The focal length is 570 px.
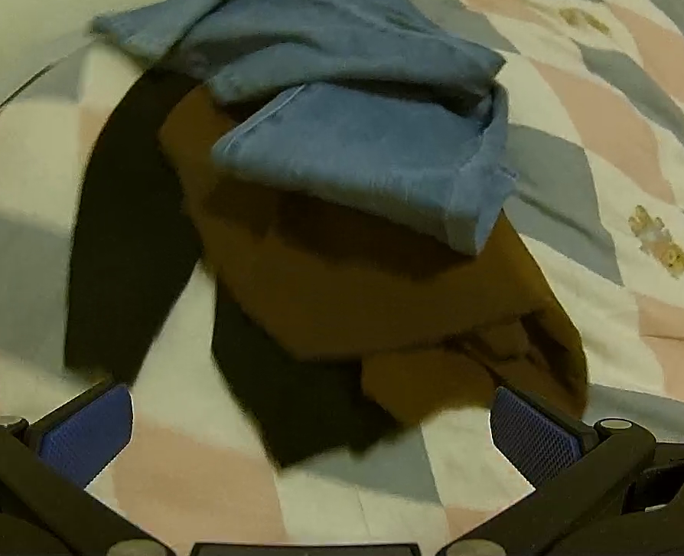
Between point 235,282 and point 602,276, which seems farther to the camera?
point 602,276

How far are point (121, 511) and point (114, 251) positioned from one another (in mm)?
203

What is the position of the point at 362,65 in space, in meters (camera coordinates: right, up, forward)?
(0.017, 0.167, 0.432)

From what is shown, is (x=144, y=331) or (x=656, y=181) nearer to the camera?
(x=144, y=331)

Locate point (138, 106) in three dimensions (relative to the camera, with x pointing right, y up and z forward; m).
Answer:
(-0.186, 0.157, 0.487)

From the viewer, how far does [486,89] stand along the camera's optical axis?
450mm

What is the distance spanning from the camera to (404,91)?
448 millimetres

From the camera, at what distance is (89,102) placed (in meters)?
0.494

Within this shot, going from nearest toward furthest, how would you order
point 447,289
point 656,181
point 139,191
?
point 447,289 → point 139,191 → point 656,181

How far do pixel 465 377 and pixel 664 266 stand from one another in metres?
0.253

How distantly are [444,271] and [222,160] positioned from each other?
0.167m

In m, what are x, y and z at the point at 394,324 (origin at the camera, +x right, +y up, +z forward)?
(0.035, -0.031, 0.386)

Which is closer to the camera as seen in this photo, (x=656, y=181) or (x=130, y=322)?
(x=130, y=322)

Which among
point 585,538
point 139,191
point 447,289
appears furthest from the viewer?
point 139,191

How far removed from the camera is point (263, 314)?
401 mm

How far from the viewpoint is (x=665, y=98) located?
61.5 centimetres

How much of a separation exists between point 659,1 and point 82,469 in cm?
94.2

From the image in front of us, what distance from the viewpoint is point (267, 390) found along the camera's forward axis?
0.408 metres

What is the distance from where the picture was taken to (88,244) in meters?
0.429

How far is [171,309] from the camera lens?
0.432 meters

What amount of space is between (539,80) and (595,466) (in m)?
0.552

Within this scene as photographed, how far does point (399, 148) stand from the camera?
0.396 metres

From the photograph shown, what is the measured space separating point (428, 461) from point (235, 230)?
22.4 centimetres
